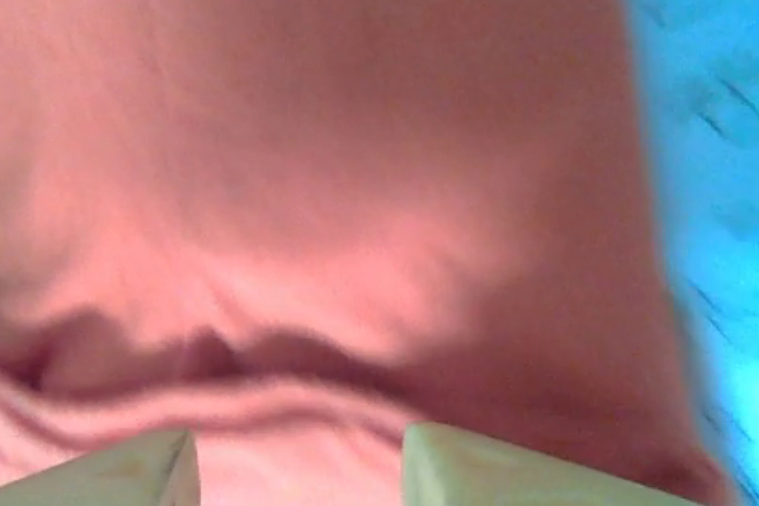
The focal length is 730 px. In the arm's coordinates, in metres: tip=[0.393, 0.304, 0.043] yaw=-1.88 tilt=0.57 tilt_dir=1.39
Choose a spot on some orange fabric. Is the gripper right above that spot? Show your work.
Orange fabric: pixel (160, 80)
Where the gripper would land: (370, 365)
Error right in the picture ≈ -0.037 m
Error up in the picture ≈ 0.037 m
Picture right, in the arm's axes = (cos(yaw), sin(yaw)) = (cos(-1.88), sin(-1.88)) = (-0.304, -0.953)
Picture up, in the arm's axes = (-sin(yaw), cos(yaw)) = (0.953, -0.304)
Move = error right × picture right + error up × picture up = -0.037 × (-0.304, -0.953) + 0.037 × (0.953, -0.304) = (0.047, 0.024) m
Target = tip + move = (0.393, 0.304) + (0.047, 0.024) = (0.440, 0.328) m
Distance to move = √(0.047² + 0.024²) = 0.053 m
Lined up (within 0.02 m)? 0.053 ≥ 0.02, so no
